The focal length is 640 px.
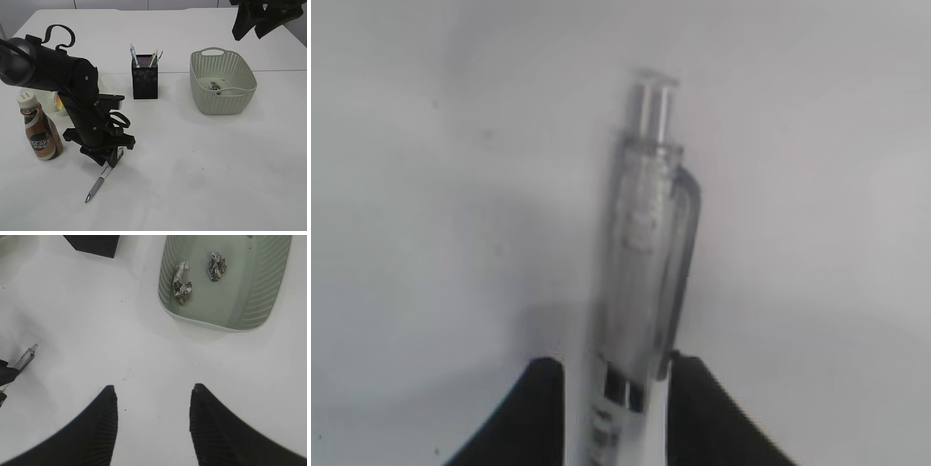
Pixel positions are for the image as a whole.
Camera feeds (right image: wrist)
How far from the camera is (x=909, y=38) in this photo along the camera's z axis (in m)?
0.122

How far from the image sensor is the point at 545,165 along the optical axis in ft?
0.386

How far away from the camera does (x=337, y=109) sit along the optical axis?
109 mm

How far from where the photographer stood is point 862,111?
0.124m

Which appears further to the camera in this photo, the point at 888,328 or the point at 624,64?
the point at 888,328

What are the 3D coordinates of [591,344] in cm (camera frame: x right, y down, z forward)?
(-0.6, 2.2, 12.7)

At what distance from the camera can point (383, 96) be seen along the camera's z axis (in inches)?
4.32

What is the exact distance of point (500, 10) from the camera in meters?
0.109

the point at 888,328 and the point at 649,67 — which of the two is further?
the point at 888,328

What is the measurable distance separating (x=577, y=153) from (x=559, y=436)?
0.162 ft

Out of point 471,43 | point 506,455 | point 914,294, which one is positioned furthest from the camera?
point 914,294

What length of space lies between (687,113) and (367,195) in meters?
0.059

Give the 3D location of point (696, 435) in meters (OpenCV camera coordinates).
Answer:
(0.011, 0.028, 0.091)

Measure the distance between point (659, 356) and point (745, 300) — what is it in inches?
0.84

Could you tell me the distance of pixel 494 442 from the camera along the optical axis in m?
0.087

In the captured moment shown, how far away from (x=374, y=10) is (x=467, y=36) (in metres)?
0.015

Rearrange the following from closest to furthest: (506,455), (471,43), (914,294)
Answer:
(506,455)
(471,43)
(914,294)

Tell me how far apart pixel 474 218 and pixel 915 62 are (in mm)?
87

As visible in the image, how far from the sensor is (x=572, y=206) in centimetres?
12.1

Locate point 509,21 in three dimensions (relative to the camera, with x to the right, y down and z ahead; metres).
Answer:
(-0.019, -0.036, 0.110)

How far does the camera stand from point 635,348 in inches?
4.84

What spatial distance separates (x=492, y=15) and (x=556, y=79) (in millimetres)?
15
